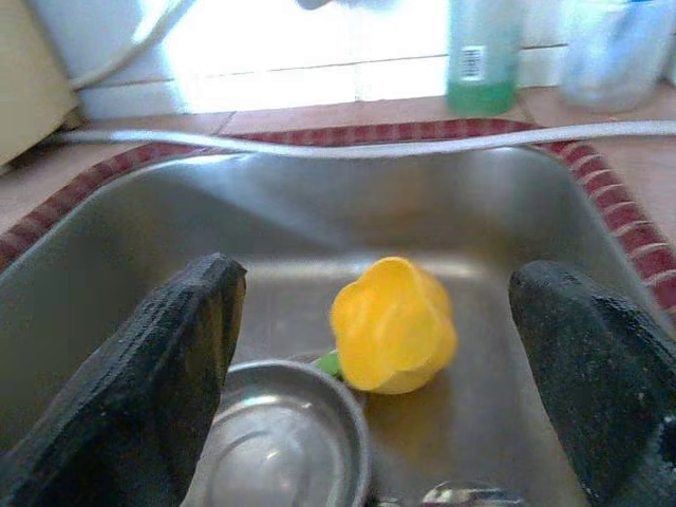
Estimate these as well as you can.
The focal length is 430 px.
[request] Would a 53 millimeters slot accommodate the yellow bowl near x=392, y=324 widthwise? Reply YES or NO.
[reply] NO
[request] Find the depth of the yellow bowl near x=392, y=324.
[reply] 322 millimeters
